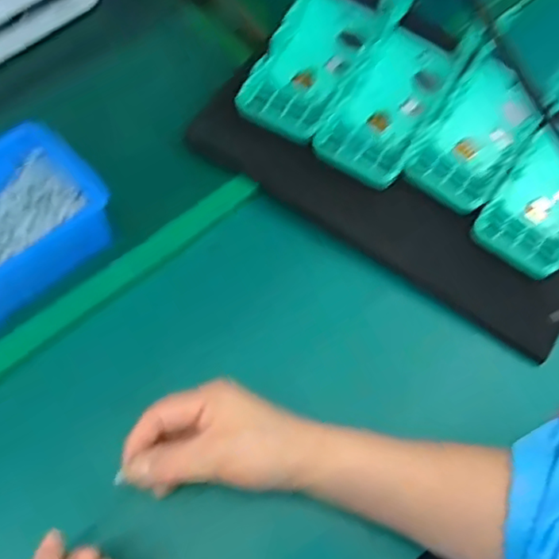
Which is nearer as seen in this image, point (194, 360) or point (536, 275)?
point (536, 275)

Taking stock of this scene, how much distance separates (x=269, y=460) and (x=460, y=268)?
238 millimetres

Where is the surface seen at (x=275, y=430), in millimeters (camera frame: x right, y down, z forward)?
(-2, 94, 344)

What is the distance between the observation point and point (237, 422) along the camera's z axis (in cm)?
34.1

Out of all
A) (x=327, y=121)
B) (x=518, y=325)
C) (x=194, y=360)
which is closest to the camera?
(x=518, y=325)

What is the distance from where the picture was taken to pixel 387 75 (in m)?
0.52

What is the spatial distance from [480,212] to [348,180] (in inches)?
4.44

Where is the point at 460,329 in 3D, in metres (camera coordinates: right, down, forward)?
(0.150, 0.042, 0.465)

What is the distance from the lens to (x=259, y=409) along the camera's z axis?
0.35 meters

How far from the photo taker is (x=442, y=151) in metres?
0.49

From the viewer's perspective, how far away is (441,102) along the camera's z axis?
50.6 cm

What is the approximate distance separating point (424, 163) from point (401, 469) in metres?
0.26

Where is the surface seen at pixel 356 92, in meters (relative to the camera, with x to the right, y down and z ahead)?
(0.068, -0.159, 0.508)

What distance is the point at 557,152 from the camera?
501 millimetres

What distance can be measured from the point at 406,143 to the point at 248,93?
0.14m

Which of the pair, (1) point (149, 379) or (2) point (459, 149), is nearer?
(2) point (459, 149)

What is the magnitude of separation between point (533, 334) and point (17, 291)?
0.39 m

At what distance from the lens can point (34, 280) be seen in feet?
1.39

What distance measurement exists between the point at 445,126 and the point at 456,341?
7.19 inches

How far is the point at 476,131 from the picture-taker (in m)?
0.50

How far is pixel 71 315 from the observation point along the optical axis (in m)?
0.49

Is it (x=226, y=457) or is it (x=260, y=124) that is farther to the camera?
(x=260, y=124)

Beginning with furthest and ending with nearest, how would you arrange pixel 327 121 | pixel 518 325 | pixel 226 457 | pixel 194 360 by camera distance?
pixel 194 360
pixel 327 121
pixel 518 325
pixel 226 457
